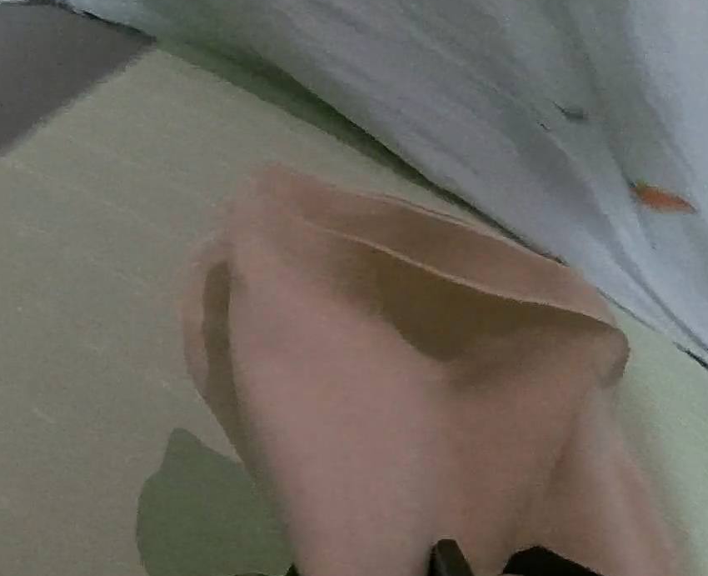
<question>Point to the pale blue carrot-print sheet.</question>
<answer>(675, 10)</answer>
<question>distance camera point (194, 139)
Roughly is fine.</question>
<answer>About 430 millimeters</answer>
